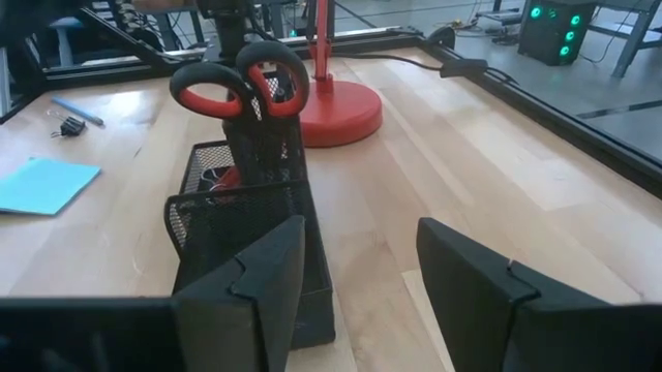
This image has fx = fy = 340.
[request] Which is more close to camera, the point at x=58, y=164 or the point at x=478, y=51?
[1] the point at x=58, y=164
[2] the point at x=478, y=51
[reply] 1
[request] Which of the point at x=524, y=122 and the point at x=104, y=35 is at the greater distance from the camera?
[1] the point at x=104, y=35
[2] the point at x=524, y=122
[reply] 1
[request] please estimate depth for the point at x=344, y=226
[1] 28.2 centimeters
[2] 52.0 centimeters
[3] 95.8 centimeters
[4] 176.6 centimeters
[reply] 1
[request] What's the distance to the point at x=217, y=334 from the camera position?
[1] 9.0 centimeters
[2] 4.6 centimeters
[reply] 2
